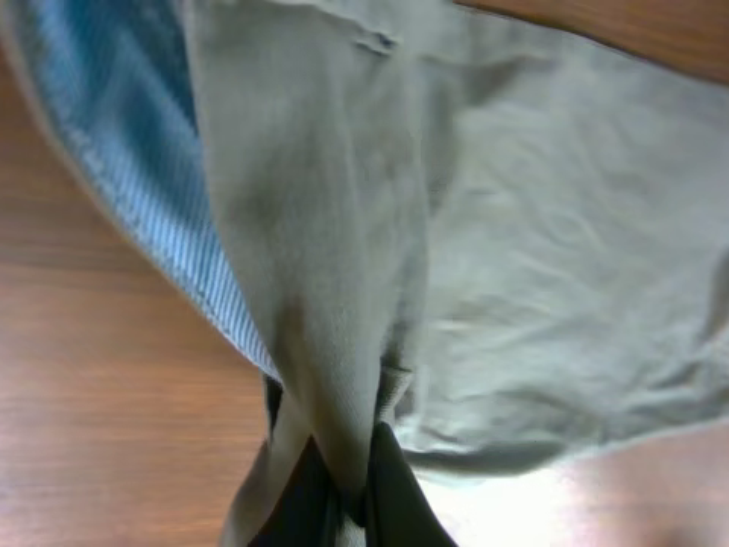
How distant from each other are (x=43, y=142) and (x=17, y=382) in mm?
134

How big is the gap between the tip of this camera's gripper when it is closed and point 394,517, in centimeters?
3.4

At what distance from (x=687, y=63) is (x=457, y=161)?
16.7 cm

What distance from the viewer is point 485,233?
0.315 metres

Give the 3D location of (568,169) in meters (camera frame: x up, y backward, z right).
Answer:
(0.067, -0.319, 0.131)

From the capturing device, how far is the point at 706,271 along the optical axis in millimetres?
376

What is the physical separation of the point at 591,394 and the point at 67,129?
388 millimetres

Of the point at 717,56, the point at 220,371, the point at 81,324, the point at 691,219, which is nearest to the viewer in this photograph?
the point at 81,324

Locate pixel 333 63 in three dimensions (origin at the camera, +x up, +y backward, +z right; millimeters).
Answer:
(110, -258, -16)

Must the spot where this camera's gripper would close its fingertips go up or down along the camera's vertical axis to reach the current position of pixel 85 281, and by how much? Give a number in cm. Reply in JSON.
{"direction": "up", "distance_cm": 3.0}

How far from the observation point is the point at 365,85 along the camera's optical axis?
0.873ft

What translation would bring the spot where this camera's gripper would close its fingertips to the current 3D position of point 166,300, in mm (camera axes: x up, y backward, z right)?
(19, -181, -109)

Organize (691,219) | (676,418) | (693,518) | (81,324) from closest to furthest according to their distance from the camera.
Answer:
(81,324), (691,219), (676,418), (693,518)

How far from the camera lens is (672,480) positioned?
44.6 centimetres

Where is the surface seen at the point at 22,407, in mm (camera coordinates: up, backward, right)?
(-76, -273, -194)

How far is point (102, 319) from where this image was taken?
0.886 feet

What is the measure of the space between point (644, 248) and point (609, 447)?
6.75 inches

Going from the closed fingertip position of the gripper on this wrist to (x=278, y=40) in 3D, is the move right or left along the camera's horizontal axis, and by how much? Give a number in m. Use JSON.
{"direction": "left", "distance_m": 0.041}

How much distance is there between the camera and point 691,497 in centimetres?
46.1

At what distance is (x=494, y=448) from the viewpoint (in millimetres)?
373

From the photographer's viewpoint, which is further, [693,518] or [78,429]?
[693,518]

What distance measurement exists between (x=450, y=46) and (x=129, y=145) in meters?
0.178

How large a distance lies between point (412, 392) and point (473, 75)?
0.662 feet

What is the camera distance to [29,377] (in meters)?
0.269

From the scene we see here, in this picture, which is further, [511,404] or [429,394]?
[511,404]

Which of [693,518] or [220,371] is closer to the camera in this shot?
[220,371]

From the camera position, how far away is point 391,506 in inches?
2.56
